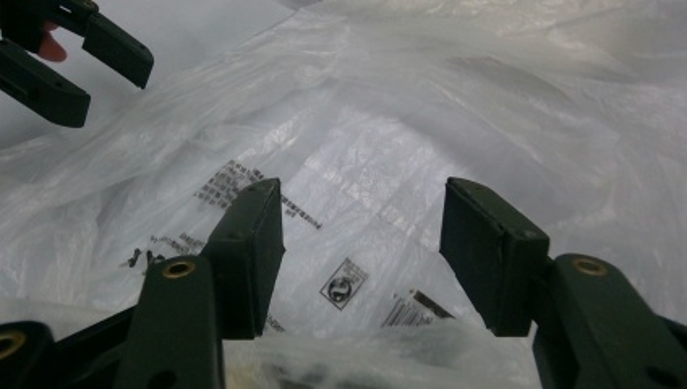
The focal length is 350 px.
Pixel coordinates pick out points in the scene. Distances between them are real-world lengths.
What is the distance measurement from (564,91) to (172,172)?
0.237 meters

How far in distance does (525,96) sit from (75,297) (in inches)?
10.85

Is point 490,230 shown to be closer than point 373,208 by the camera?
Yes

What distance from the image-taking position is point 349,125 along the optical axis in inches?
8.54

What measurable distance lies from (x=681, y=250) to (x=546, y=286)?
12.9 centimetres

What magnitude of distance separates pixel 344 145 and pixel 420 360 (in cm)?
12.2

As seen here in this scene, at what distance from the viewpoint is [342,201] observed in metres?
0.192

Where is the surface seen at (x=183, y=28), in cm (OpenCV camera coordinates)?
(-14.3, -15.0, 31.6)

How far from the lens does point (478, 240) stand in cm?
8.4

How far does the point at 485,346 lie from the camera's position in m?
0.140

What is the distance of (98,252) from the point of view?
0.667 ft

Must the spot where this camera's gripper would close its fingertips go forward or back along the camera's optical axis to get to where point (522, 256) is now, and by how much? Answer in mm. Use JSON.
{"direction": "back", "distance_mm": 41}

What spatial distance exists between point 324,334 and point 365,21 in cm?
22.1

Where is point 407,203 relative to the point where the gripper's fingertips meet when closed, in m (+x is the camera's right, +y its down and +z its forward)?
(0.025, -0.002, 0.071)

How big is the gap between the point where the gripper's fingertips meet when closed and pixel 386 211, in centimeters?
7.2

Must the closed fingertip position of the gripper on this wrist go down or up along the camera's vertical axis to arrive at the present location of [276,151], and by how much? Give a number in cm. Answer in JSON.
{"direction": "up", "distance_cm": 3.3}

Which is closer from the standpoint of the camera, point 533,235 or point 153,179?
point 533,235

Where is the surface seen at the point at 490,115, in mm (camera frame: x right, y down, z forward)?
(83, -44, 199)

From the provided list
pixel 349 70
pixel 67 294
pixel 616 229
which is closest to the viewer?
pixel 616 229

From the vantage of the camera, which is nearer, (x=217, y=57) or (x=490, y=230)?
(x=490, y=230)

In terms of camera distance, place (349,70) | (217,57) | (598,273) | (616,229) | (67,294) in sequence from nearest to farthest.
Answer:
(598,273)
(616,229)
(67,294)
(349,70)
(217,57)

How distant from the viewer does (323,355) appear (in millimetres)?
153

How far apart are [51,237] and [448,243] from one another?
231 mm

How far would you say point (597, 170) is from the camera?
0.563 feet

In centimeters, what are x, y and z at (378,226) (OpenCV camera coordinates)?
(1.8, 1.6, 18.1)

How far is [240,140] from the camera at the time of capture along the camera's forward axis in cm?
22.5

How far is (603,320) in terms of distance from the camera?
0.179ft
